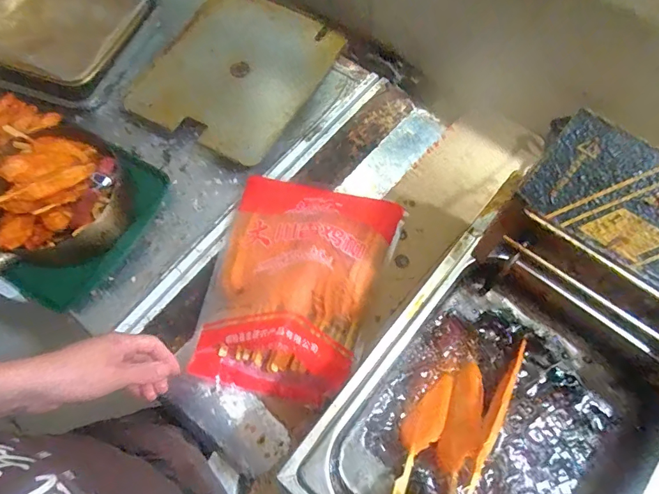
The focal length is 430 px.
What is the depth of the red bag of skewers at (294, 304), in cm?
60.2
